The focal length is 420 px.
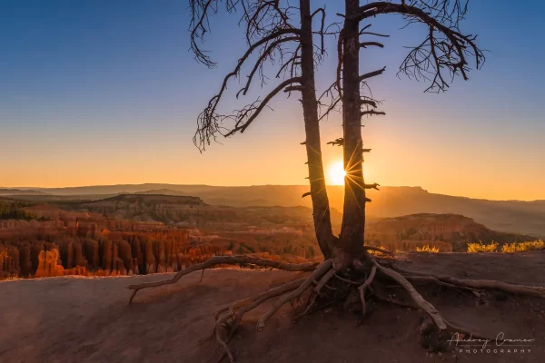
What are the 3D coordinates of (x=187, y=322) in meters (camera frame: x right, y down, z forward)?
(-1.08, 1.80, 5.31)

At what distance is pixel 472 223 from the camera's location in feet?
127

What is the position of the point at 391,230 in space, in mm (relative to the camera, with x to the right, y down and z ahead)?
(11454, 4696, 40312)

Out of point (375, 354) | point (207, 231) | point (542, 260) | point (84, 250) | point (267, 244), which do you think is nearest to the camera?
point (375, 354)

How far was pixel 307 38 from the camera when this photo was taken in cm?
586

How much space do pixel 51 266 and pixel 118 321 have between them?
6.94 meters

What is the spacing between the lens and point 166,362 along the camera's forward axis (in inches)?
176

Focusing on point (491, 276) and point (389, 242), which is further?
point (389, 242)

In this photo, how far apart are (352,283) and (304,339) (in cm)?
102

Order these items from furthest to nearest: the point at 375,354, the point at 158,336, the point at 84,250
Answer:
1. the point at 84,250
2. the point at 158,336
3. the point at 375,354

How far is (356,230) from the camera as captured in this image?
523 centimetres

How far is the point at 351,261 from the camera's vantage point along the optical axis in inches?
208

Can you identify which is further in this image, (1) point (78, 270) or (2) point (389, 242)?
(2) point (389, 242)

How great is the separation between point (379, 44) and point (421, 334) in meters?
3.51

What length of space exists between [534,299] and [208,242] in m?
18.7

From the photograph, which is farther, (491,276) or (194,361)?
(491,276)

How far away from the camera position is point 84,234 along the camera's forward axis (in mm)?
17781

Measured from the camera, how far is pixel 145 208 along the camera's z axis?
1975 inches

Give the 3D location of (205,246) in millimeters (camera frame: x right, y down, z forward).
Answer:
(-3005, 2924, 18781)

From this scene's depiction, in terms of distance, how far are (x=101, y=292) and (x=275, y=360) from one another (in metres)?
4.50

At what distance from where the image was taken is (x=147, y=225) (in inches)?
1065

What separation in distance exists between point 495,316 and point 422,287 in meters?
0.92

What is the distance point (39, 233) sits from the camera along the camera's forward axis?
16.8 m
